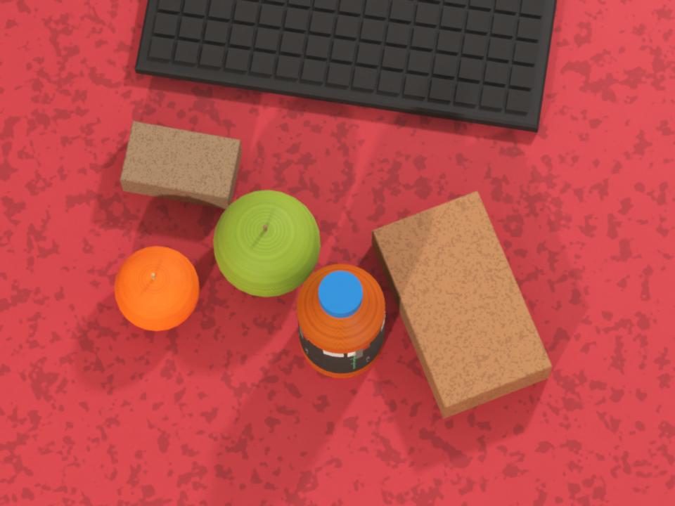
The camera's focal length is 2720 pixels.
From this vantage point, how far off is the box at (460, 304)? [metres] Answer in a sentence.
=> The box at (460, 304) has a depth from the camera of 1.94 m.
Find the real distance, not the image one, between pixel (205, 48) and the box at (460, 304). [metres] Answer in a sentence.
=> The box at (460, 304) lies at a distance from pixel (205, 48) of about 0.27 m.
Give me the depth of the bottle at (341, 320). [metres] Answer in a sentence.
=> Looking through the camera, the bottle at (341, 320) is about 1.86 m away.
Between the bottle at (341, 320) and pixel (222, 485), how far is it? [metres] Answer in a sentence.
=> A string stretched from pixel (222, 485) to the bottle at (341, 320) would measure 0.17 m.
